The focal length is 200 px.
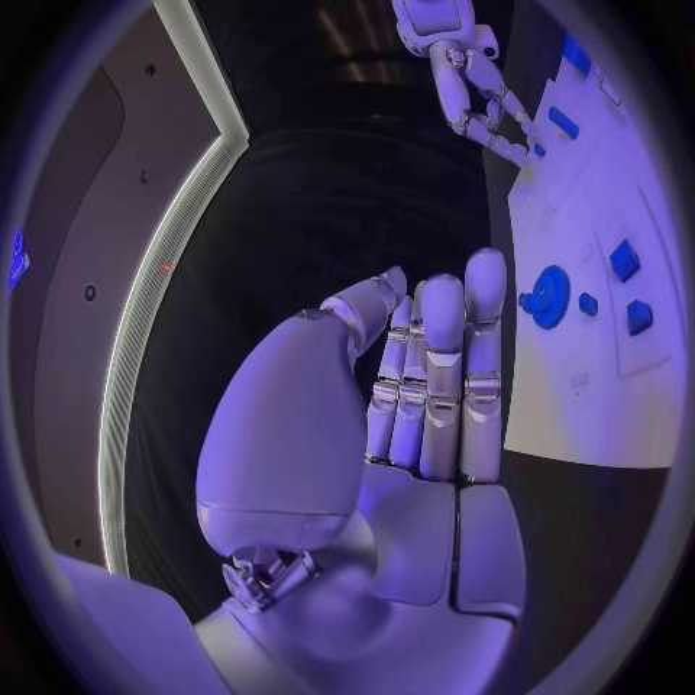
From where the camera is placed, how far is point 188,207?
853 millimetres

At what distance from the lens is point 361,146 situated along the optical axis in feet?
2.640

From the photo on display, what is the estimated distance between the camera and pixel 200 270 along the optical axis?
82.9 centimetres

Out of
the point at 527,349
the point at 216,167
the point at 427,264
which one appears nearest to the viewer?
the point at 527,349

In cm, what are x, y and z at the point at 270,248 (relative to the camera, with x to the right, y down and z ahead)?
(-34.7, -34.7, 76.9)

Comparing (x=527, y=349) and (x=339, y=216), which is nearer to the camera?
(x=527, y=349)

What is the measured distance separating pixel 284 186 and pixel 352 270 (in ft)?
1.857

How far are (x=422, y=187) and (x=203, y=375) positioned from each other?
114.2 centimetres

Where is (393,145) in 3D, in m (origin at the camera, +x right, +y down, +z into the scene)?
(0.215, -0.817, 0.775)

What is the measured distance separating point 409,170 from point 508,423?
90.2 centimetres

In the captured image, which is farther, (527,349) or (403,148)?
(403,148)

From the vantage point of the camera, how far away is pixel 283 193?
0.827 meters

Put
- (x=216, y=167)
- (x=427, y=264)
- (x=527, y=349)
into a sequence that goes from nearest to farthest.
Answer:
(x=527, y=349), (x=427, y=264), (x=216, y=167)

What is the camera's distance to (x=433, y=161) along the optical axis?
72.3 centimetres

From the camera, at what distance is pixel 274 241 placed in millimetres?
774

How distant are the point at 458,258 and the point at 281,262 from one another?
2.255 feet

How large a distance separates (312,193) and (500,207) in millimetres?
767

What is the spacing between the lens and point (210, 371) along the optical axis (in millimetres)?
704

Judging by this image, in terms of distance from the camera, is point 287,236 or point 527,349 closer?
point 527,349

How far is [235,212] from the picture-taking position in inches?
34.19

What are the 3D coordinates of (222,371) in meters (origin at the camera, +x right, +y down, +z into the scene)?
(-0.518, 0.074, 0.697)

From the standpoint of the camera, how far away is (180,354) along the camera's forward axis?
747 mm

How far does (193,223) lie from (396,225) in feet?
3.951
